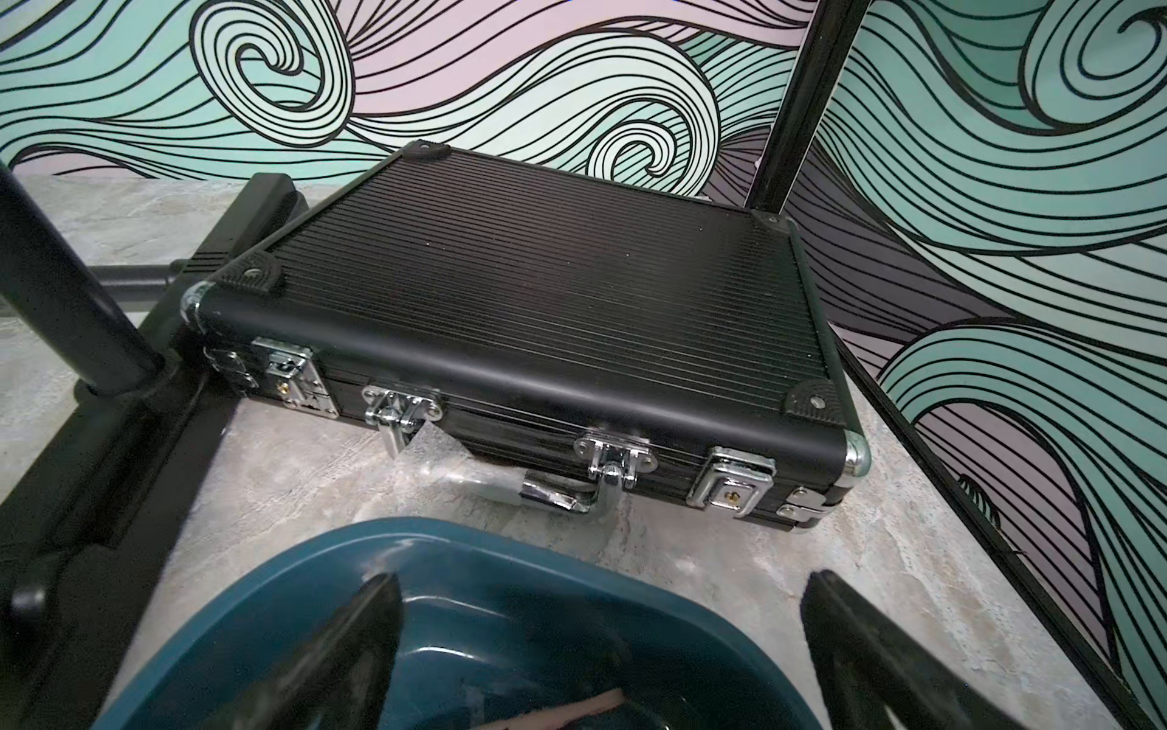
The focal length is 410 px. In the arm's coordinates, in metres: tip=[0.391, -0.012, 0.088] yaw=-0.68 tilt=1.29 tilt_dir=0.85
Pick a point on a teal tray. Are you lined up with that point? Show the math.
Teal tray: pixel (442, 544)
Where the gripper would land if lowered straight down: (568, 675)
Offset right in the image: about -0.044 m
Offset up in the image: about 0.021 m
Image right, in the arm's axes = (cos(yaw), sin(yaw)) = (cos(-0.68), sin(-0.68)) = (0.778, -0.629)
Image up, in the arm's axes = (-sin(yaw), cos(yaw)) = (0.629, 0.778)
Move = offset right * image right + offset up * image up = -0.044 * (0.778, -0.629) + 0.021 * (0.629, 0.778) = (-0.021, 0.044) m
Goal = tip + move = (0.391, -0.012) + (-0.021, 0.044) = (0.370, 0.032) m
Length of the move = sqrt((-0.021)^2 + 0.044^2) = 0.049 m
Lined up (within 0.02 m)? 0.049 >= 0.02, so no
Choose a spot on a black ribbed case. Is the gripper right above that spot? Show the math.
Black ribbed case: pixel (537, 285)
Where the gripper would land if lowered straight down: (568, 675)
Offset right in the image: about -0.029 m
Offset up in the image: about 0.145 m
Image right, in the arm's axes = (cos(yaw), sin(yaw)) = (cos(-0.68), sin(-0.68)) = (0.778, -0.629)
Image up, in the arm's axes = (-sin(yaw), cos(yaw)) = (0.629, 0.778)
Move = offset right * image right + offset up * image up = -0.029 * (0.778, -0.629) + 0.145 * (0.629, 0.778) = (0.069, 0.131) m
Goal = tip + move = (0.391, -0.012) + (0.069, 0.131) = (0.460, 0.119) m
Length of the move = sqrt(0.069^2 + 0.131^2) = 0.148 m
Lined up (within 0.02 m)? 0.148 >= 0.02, so no
